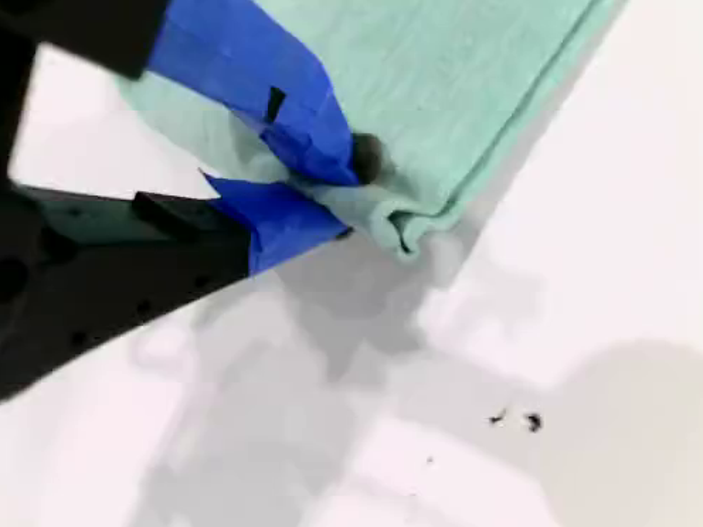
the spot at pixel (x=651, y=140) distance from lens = 4 in.
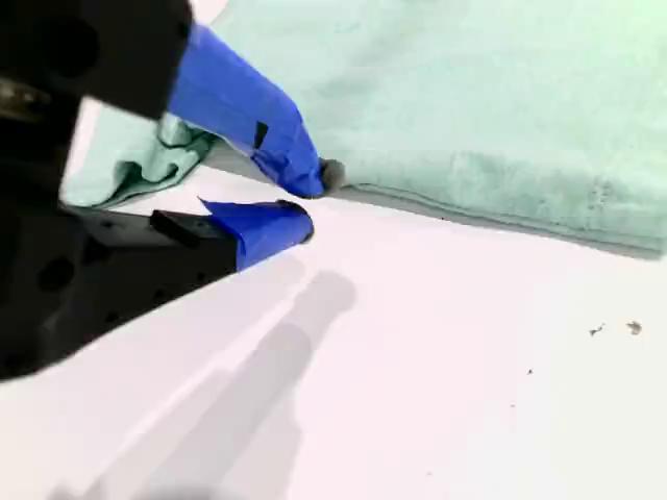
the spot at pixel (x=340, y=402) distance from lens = 5 in.
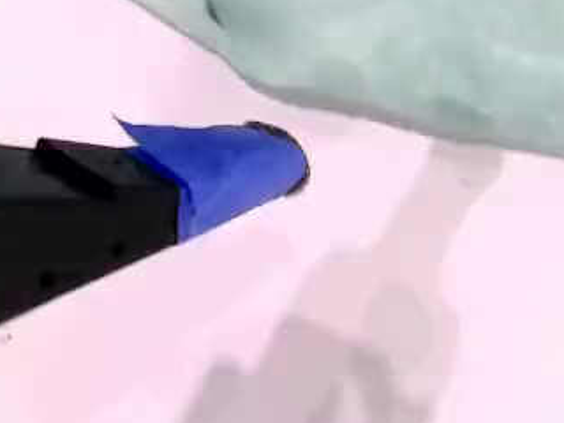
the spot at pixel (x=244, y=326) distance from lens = 8 in.
